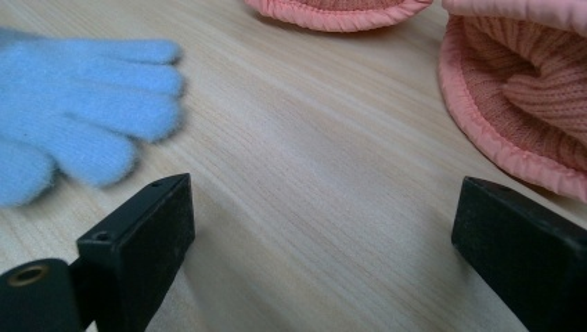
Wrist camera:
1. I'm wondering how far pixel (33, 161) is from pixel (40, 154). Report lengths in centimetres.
Estimated: 0.3 centimetres.
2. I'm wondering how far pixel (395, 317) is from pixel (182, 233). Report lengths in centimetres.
Estimated: 6.6 centimetres.
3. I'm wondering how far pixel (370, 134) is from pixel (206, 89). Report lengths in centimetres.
Estimated: 7.2 centimetres.
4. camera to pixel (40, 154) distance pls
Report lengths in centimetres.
The depth is 10.2 centimetres.
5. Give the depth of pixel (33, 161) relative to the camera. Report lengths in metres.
It's 0.100 metres away.
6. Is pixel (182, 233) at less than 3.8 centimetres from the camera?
Nope.
